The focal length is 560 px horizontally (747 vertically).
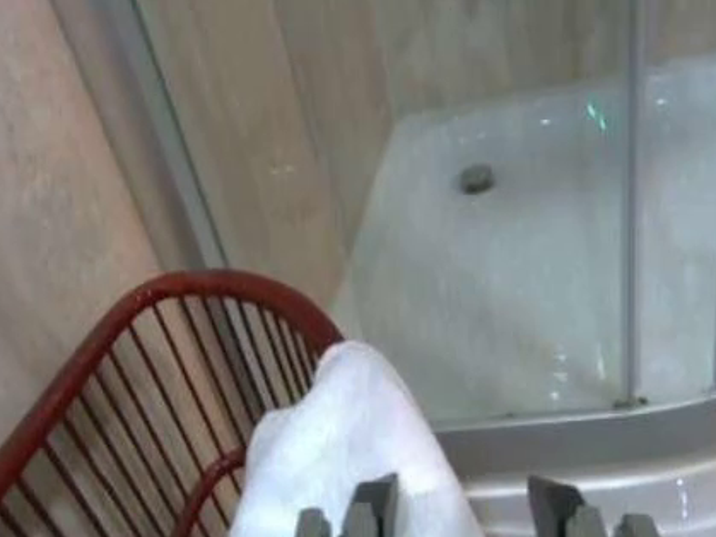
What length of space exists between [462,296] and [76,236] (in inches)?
11.15

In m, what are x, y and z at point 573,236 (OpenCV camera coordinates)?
(0.163, -0.018, 0.404)

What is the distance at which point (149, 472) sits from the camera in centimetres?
43.0

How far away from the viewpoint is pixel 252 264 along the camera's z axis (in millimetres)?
482

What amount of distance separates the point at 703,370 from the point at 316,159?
345 millimetres

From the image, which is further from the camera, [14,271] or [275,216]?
[275,216]

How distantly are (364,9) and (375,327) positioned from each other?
0.649ft

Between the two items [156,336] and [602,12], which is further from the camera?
[156,336]

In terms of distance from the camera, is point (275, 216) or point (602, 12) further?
point (275, 216)

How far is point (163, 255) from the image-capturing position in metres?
0.47

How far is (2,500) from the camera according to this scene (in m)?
0.34

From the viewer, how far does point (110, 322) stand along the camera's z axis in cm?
41.0

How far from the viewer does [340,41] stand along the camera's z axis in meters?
0.40

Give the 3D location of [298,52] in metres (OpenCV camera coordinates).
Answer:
(-0.039, -0.112, 0.407)

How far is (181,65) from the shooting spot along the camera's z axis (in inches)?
16.81

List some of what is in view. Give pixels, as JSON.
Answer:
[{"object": "white crumpled towel", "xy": [332, 466]}]

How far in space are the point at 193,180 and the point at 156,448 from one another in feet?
0.51

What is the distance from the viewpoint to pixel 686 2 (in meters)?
0.34
